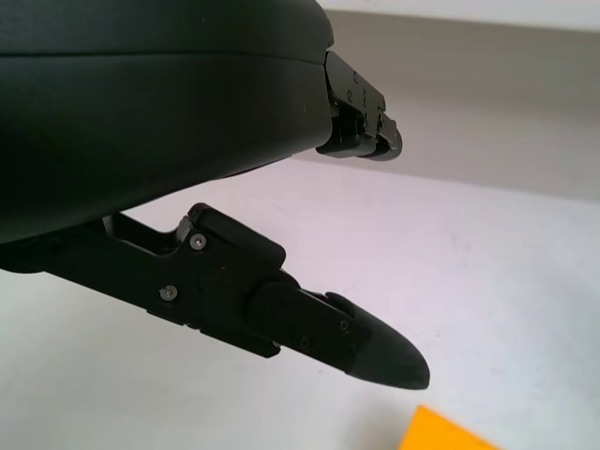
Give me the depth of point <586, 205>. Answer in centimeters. 38.9 centimeters
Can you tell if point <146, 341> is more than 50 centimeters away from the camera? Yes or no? no
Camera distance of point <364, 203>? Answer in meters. 0.394 meters
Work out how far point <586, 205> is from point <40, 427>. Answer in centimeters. 52.5 centimeters
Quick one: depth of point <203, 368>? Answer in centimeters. 27.8 centimeters
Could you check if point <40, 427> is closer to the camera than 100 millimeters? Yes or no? no
